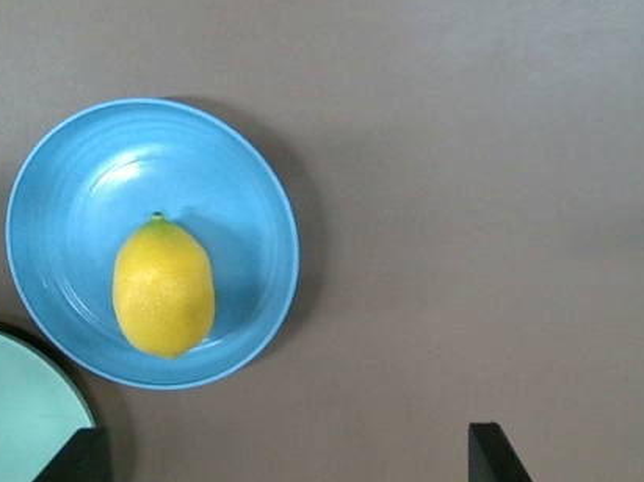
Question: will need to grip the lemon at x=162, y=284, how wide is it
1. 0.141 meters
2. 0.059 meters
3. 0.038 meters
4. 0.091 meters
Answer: 2

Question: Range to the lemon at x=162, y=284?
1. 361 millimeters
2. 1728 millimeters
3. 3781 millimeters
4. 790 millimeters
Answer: 1

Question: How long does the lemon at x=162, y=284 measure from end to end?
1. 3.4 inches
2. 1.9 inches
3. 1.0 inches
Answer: 1

